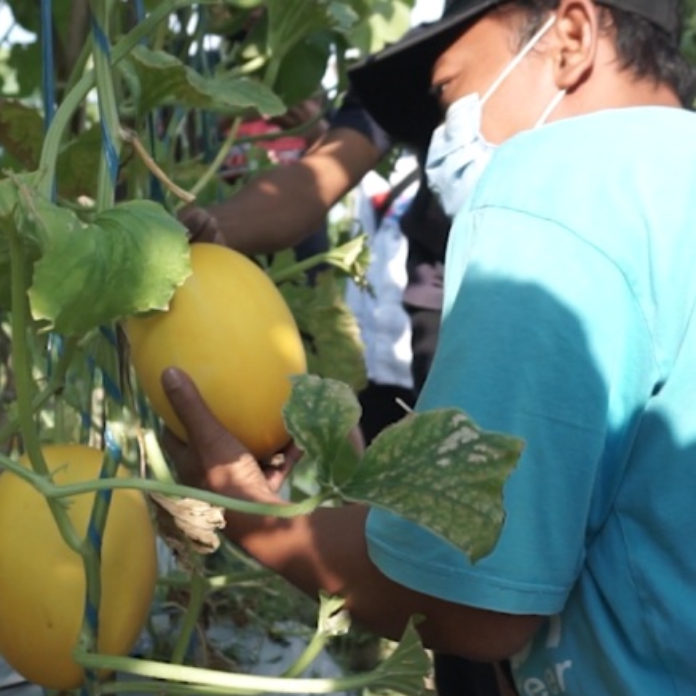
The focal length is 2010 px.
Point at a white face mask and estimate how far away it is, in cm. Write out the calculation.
Pixel: (468, 139)
Edge pixels: (435, 192), (553, 15)
Size in the image = √((553 - 435)² + (192 - 15)²) = 213 px
True size ≈ 18.7 cm
Distance = focal length · true size / size in the image = 2010 · 18.7 / 213 = 176.5 cm
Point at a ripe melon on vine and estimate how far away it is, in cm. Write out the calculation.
Pixel: (224, 347)
Edge pixels: (190, 248), (268, 455)
Size in the image = √((268 - 190)² + (455 - 248)²) = 221 px
True size ≈ 16.9 cm
Distance = focal length · true size / size in the image = 2010 · 16.9 / 221 = 153.7 cm
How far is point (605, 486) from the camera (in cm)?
144.7
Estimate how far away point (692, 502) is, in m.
1.41
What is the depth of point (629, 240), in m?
1.39
